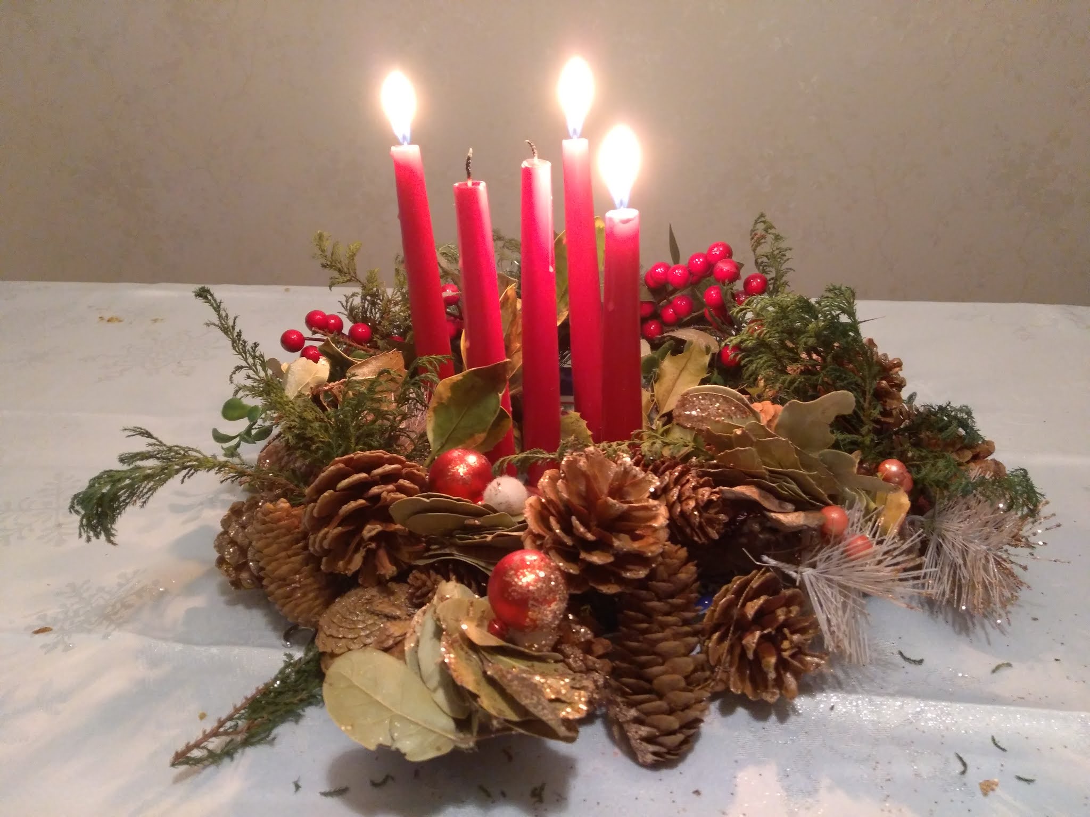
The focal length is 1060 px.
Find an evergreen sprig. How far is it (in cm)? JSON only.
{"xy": [258, 713], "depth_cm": 55.6}
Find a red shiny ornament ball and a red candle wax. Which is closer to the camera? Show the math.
Red shiny ornament ball: pixel (528, 592), depth ≈ 50.7 cm
Red candle wax: pixel (538, 310), depth ≈ 63.3 cm
Comparison: 50.7 < 63.3
Closer: red shiny ornament ball
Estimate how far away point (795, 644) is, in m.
0.544
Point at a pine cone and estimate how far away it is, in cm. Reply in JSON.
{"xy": [660, 664], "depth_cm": 53.0}
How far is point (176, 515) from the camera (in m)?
0.760
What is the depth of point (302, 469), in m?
0.650
